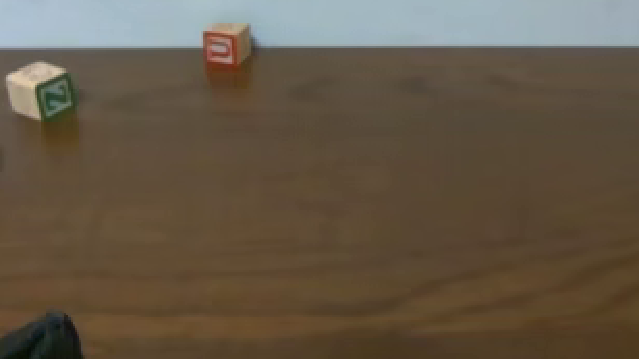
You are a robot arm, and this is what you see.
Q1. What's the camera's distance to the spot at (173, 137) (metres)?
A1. about 0.484 metres

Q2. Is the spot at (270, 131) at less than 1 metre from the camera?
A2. yes

